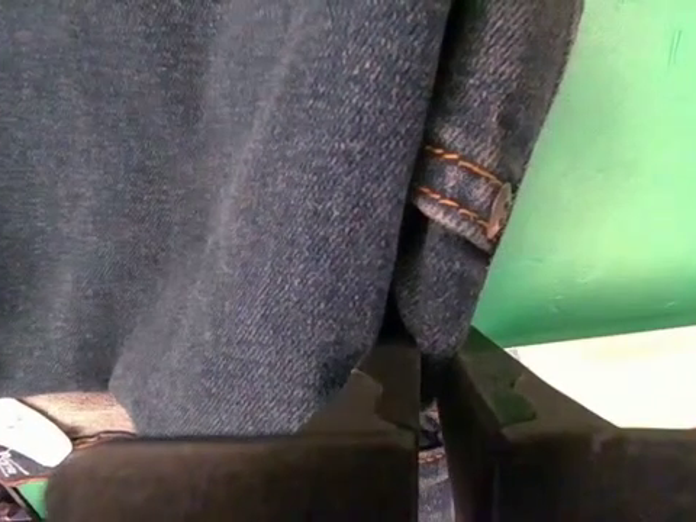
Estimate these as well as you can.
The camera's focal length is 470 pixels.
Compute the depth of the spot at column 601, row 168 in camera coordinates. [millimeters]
The depth is 176 mm.
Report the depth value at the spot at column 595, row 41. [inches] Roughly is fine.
Approximately 6 in.
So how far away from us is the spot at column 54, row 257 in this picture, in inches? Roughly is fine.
That's 8 in.
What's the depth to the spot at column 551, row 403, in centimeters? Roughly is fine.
Maybe 6 cm.
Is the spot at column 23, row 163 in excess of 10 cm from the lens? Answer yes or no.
yes
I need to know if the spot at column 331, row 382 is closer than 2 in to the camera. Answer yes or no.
no
